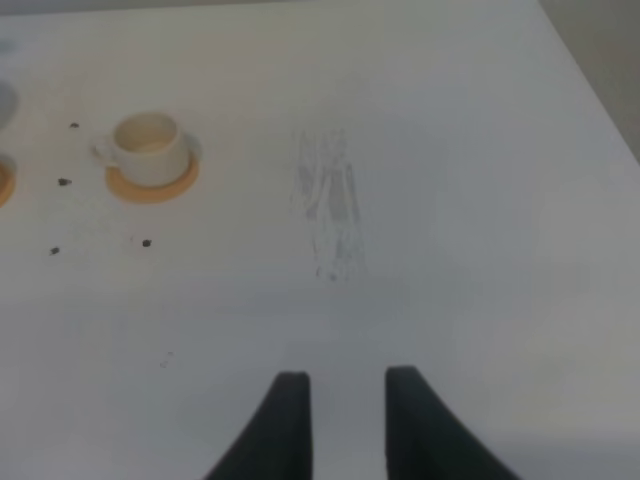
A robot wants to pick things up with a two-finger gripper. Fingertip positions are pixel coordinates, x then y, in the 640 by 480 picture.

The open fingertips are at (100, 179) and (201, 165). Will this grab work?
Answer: Yes

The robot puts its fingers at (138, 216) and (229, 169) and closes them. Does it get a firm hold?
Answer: No

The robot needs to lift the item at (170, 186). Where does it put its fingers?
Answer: [[98, 177], [188, 136]]

